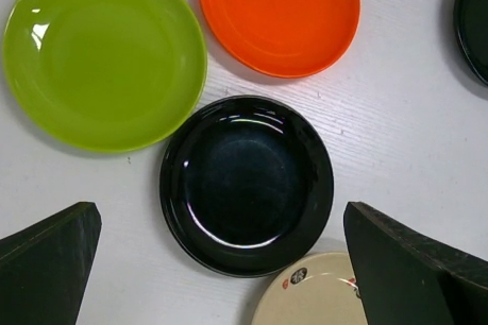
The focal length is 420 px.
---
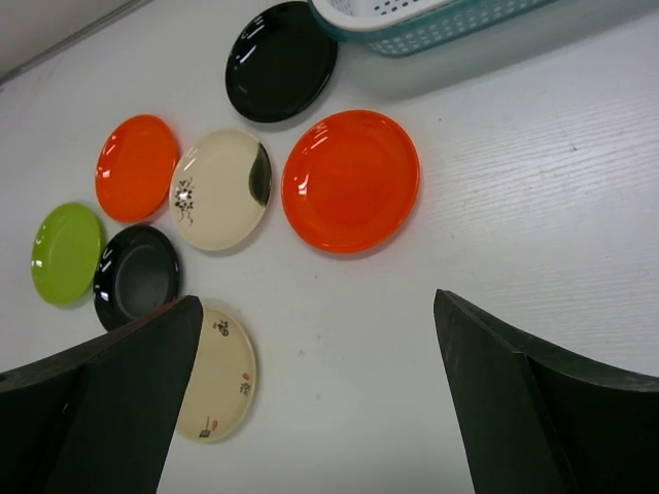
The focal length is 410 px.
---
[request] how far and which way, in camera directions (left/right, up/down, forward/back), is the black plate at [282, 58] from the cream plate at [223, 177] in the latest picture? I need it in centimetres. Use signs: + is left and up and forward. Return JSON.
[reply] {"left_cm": -7.5, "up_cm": 13.7, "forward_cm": -2.0}
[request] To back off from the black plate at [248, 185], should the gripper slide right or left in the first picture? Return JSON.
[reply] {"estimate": "left"}
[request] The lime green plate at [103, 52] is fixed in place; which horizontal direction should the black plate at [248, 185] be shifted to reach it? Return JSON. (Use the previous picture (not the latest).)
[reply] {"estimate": "left"}
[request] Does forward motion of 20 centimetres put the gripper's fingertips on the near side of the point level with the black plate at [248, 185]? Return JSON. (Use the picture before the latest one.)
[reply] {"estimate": false}
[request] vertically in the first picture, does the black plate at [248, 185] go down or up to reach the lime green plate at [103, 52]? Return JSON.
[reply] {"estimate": "up"}
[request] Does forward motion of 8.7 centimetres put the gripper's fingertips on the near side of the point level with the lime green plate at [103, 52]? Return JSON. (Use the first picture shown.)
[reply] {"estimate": true}
